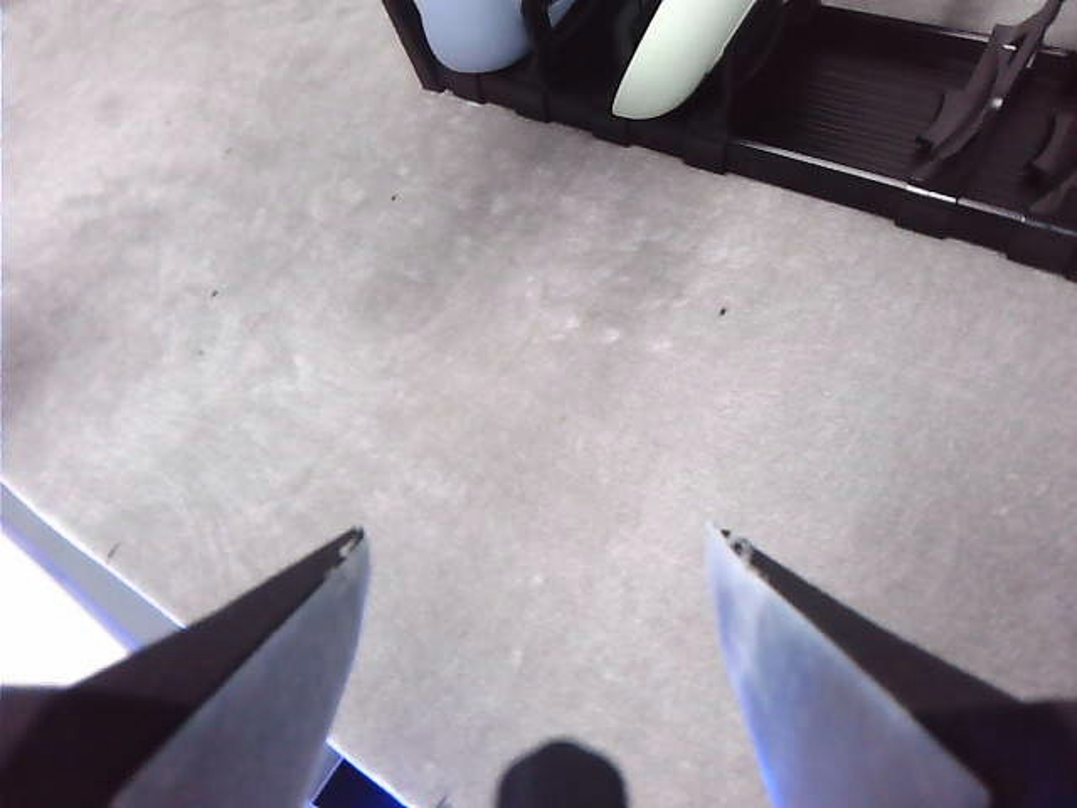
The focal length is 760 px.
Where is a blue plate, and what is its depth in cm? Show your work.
Position in the image: (473, 31)
Edges: (426, 36), (527, 36)
Size in the image = 527 - 426 = 101 px
Real size ≈ 5.5 cm
Distance from the camera = focal length · real size / size in the image = 760 · 5.5 / 101 = 41.4 cm
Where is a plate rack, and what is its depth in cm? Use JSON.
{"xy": [875, 127], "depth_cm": 39.1}
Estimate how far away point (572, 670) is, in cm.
30.9
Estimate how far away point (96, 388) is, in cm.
44.8
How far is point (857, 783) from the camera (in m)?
0.088
